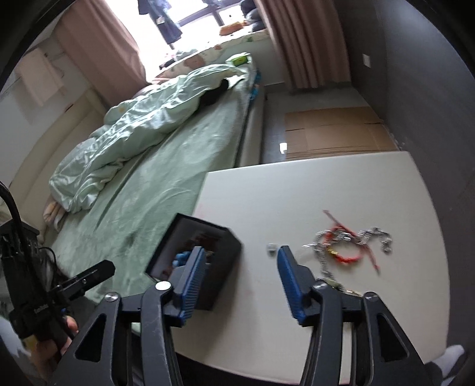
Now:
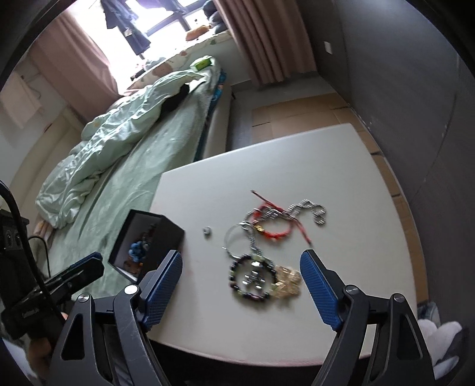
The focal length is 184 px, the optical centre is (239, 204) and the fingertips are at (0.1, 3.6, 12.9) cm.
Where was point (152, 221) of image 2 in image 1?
[204, 229]
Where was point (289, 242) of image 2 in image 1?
[360, 268]
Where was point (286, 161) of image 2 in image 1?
[353, 182]
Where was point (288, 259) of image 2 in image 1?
[358, 285]
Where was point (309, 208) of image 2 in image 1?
[377, 235]
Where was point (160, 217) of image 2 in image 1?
[223, 229]
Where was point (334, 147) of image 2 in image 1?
[395, 174]
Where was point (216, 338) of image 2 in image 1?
[278, 362]
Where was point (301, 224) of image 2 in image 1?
[371, 250]
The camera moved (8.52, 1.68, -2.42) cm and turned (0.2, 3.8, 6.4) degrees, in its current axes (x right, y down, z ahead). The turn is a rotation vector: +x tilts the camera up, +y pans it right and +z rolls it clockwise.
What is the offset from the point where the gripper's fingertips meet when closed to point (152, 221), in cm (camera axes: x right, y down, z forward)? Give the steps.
Same point in image 1: (204, 229)
Lens distortion: too large to triangulate
Estimated depth ≈ 29.4 cm
Right of the camera ≈ -15.2 cm
Down from the camera ≈ 2.9 cm
Offset = (right, down, depth) - fingertips = (-15.2, 2.9, 29.4) - (0.1, 3.6, 12.9) = (-15.3, -0.7, 16.5) cm
Between the fingers? no
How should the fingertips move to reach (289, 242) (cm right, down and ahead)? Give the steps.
Same point in image 1: (360, 268)
Lens distortion: too large to triangulate
Estimated depth ≈ 22.1 cm
Right of the camera ≈ 6.3 cm
Down from the camera ≈ 4.8 cm
Offset = (right, down, depth) - fingertips = (6.3, 4.8, 22.1) - (0.1, 3.6, 12.9) = (6.2, 1.2, 9.2) cm
Between the fingers? no
